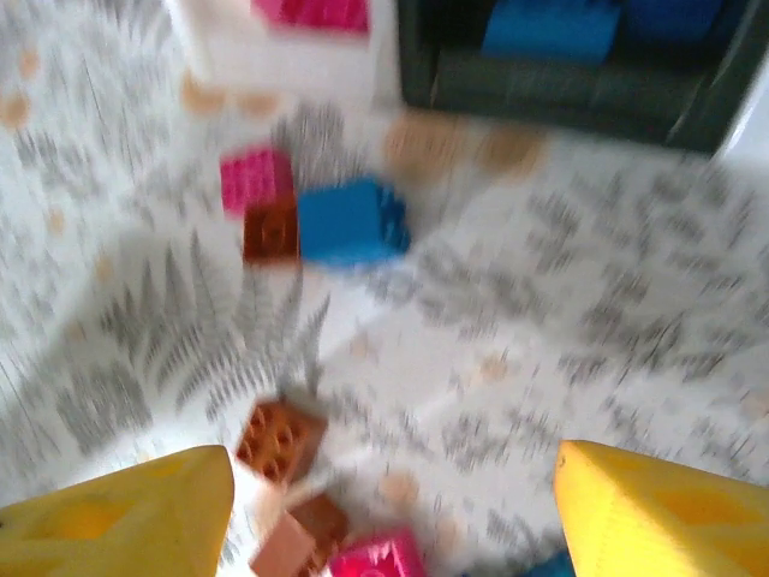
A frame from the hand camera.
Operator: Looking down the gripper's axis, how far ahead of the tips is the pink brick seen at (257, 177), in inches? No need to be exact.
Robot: Around 7 in.
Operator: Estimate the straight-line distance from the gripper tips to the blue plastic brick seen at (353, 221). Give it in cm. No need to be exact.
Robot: Around 13 cm.
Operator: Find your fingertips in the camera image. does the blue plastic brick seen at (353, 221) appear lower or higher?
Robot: Higher.
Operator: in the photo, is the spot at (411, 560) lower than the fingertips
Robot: Yes.
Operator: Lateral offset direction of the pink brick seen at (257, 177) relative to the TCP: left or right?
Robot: Left.
